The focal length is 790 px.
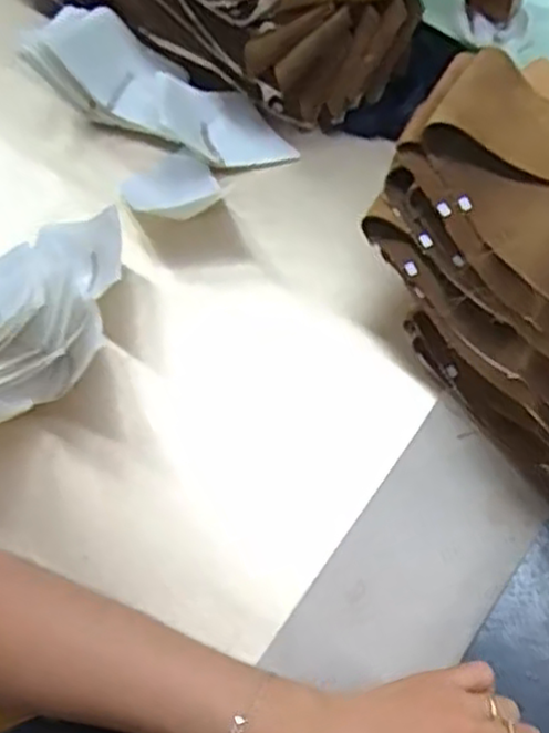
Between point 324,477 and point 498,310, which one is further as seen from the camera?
point 324,477

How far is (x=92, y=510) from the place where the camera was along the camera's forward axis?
52.8 cm

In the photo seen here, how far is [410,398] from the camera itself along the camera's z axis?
0.558m

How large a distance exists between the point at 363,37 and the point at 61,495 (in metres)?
0.393

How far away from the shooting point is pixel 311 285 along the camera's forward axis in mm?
603

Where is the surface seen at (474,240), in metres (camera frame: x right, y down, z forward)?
(0.128, -0.077, 0.506)

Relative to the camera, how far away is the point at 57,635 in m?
0.366

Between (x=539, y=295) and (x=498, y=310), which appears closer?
(x=539, y=295)

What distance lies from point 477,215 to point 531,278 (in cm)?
7.0

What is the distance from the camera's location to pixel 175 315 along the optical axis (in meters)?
0.613

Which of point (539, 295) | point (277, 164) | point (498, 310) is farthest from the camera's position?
point (277, 164)

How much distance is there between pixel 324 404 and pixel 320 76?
0.844 feet

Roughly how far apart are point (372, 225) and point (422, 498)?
0.597 feet

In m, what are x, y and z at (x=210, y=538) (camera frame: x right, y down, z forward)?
(-0.040, 0.116, 0.527)

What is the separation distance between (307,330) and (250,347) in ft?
0.142

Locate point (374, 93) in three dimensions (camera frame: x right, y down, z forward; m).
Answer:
(0.085, -0.209, 0.670)

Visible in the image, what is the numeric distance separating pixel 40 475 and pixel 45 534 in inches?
1.57

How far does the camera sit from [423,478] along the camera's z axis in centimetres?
52.4

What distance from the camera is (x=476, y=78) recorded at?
532 mm

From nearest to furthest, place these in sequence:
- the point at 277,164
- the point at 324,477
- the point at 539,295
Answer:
1. the point at 539,295
2. the point at 324,477
3. the point at 277,164

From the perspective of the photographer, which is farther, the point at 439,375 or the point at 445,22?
the point at 445,22

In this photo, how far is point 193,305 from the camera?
61.5 centimetres

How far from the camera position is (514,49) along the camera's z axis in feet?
2.219
